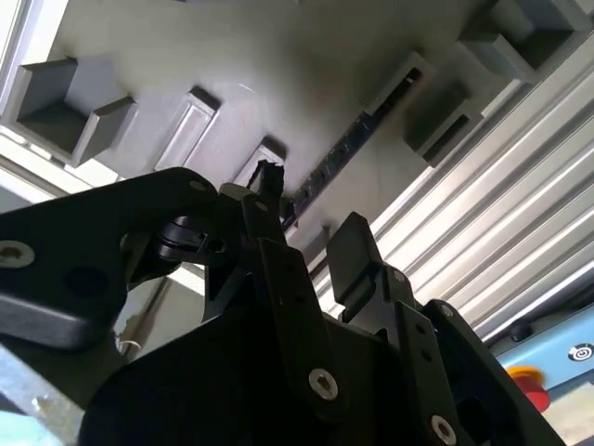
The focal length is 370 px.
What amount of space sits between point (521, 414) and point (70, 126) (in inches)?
9.01

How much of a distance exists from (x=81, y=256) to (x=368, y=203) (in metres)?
0.188

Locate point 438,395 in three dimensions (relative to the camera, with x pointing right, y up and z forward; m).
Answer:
(0.028, -0.035, 0.073)

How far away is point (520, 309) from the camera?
28.7cm

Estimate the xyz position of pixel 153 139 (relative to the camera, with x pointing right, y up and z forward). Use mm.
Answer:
(-83, 48, 213)

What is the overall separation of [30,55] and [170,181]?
0.565 ft

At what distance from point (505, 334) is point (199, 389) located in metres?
0.309

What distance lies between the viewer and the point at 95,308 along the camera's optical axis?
6.2 cm

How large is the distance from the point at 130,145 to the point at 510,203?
0.243m

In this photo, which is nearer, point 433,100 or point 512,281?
point 433,100

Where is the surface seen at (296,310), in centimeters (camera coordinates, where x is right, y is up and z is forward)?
(0.0, -1.8, 7.6)

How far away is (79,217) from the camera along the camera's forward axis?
0.076 meters

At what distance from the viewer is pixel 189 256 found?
0.333ft

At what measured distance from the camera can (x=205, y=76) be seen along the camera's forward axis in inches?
7.77

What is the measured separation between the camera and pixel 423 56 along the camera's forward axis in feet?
0.629

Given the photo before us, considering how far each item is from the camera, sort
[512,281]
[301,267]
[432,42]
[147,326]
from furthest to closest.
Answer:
[147,326] > [512,281] > [432,42] > [301,267]

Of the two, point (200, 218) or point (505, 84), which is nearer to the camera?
point (200, 218)

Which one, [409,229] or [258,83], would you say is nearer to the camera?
[258,83]

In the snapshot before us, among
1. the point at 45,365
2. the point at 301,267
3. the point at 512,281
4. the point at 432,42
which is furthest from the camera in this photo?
the point at 512,281

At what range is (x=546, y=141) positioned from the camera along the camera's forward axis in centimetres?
22.1

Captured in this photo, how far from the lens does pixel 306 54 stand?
19.2cm

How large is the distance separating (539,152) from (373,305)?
183mm

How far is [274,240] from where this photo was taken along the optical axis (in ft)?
0.342
